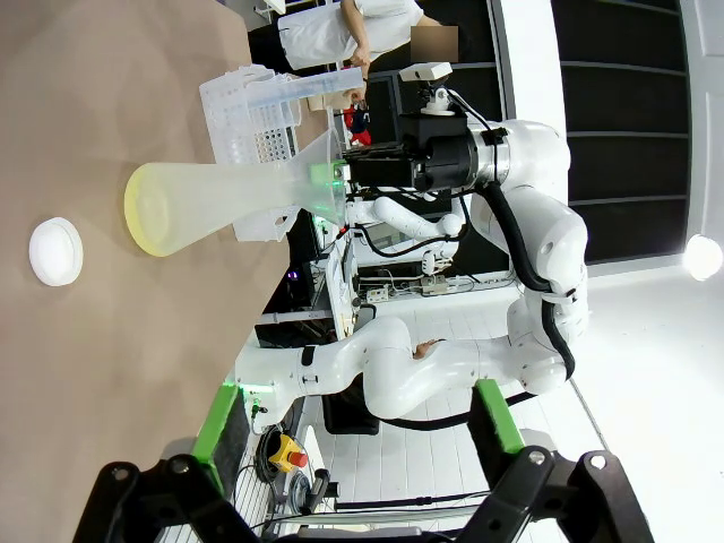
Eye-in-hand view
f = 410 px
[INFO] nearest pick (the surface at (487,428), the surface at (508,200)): The surface at (487,428)
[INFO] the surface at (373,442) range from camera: 298.4 cm
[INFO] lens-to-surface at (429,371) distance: 79.9 cm
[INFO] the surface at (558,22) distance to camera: 333.9 cm
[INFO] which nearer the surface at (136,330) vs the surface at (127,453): The surface at (127,453)
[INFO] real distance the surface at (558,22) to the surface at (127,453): 473.9 cm
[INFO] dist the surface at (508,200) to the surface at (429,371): 43.8 cm
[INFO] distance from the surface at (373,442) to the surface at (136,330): 290.5 cm
